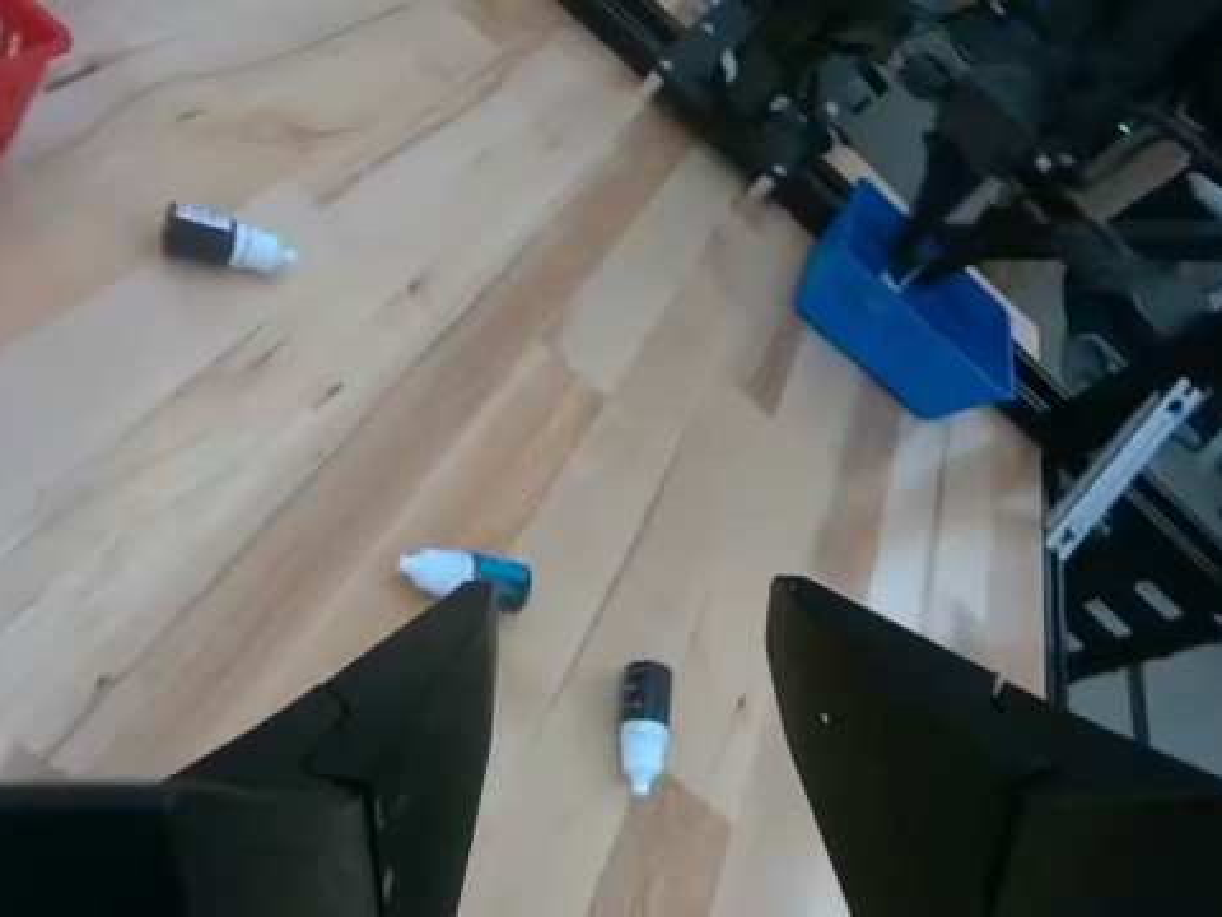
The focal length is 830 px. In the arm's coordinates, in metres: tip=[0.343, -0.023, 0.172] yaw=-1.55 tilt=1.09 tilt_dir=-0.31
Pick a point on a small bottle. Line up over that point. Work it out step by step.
Small bottle: at (645, 701)
Spot straight below the gripper: (268, 864)
Offset right in the picture ~ 0.123 m
Offset up in the picture ~ 0.067 m
Picture right, in the arm's axes = (cos(yaw), sin(yaw)) = (cos(-1.55), sin(-1.55)) = (0.021, -1.000)
Picture up, in the arm's axes = (-sin(yaw), cos(yaw)) = (1.000, 0.021)
Move = offset right * picture right + offset up * picture up = 0.123 * (0.021, -1.000) + 0.067 * (1.000, 0.021) = (0.070, -0.122) m
Goal = tip + move = (0.343, -0.023) + (0.070, -0.122) = (0.413, -0.145) m
Length of the move = sqrt(0.070**2 + (-0.122)**2) = 0.141 m
Lined up before the move (within 0.02 m)? 0.141 >= 0.02, so no
